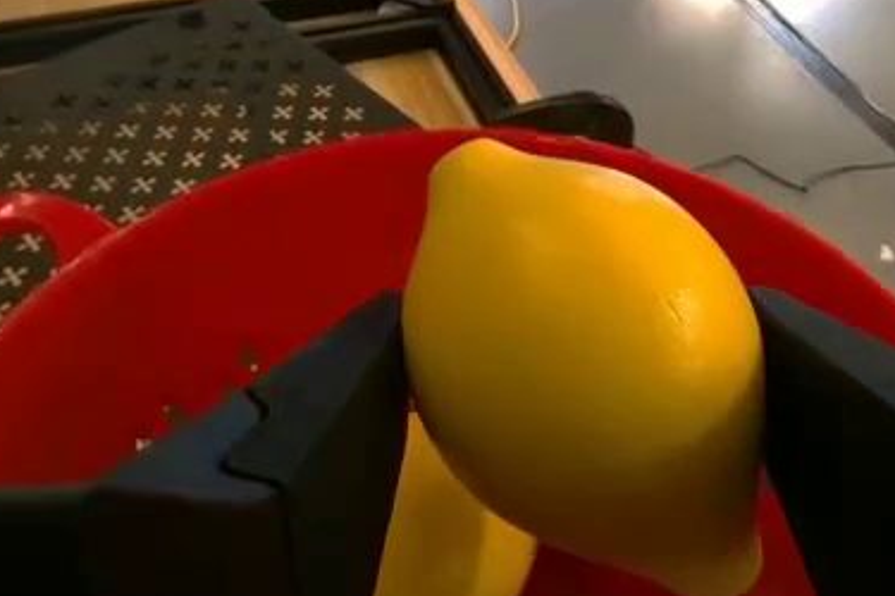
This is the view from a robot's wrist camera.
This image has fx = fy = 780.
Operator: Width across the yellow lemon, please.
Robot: 40 mm.
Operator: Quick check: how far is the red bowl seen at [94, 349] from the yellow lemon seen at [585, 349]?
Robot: 81 mm.
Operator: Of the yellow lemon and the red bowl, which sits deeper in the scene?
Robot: The red bowl.
